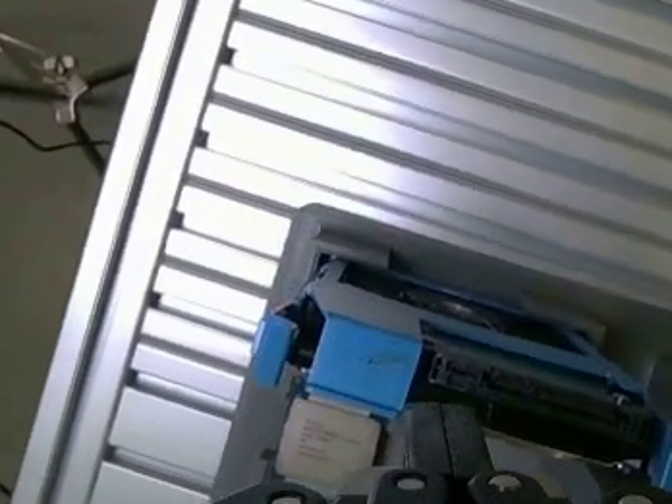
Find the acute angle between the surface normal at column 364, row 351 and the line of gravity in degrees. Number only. 9
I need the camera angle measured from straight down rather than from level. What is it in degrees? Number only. 9
